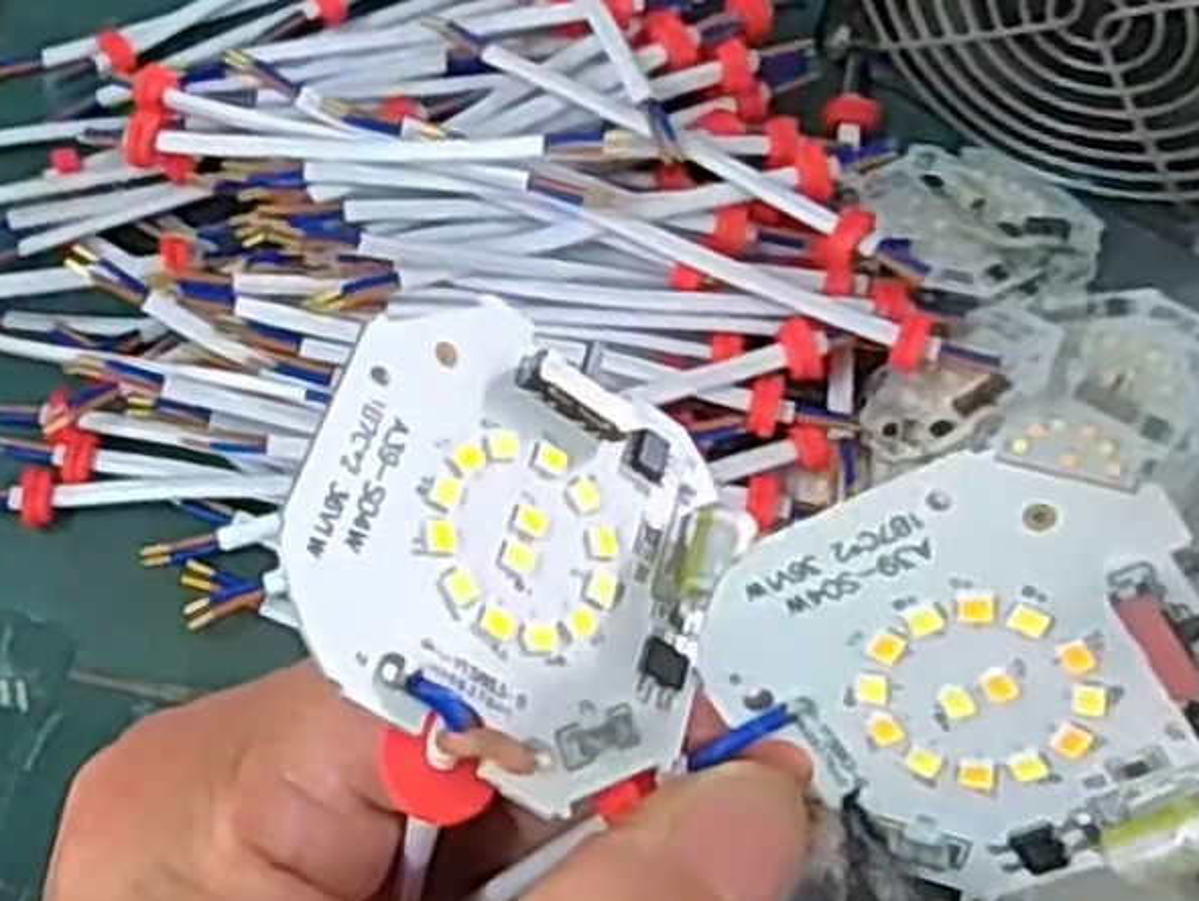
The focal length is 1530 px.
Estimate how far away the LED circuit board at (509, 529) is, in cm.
15.0
